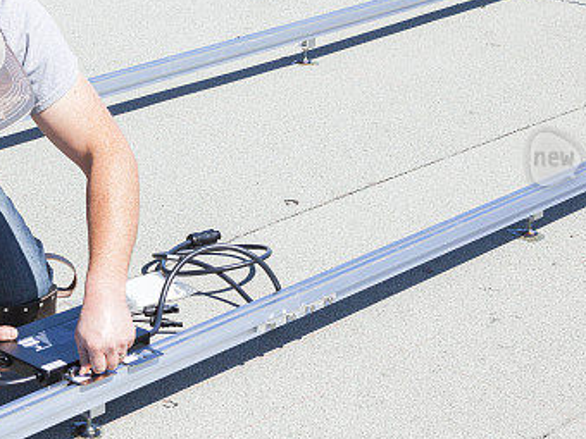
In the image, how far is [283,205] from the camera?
16.5ft

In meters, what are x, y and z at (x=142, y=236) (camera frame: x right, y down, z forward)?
(-0.56, 0.06, 4.77)

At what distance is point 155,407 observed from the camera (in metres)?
3.72

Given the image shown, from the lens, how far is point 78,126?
10.5ft

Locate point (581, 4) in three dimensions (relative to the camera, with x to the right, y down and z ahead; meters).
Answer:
(1.66, -1.24, 7.51)

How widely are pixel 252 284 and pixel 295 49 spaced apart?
100 inches

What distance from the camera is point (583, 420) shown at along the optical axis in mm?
3677

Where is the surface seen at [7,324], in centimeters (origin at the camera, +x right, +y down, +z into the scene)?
(-85, 31, 385)

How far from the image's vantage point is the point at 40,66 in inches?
122

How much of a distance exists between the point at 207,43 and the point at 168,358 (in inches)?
139

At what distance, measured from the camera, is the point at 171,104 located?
240 inches

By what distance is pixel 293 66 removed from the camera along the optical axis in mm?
6540

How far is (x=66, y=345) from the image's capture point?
3.53m

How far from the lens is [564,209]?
5013 millimetres

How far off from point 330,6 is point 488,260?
3.22m
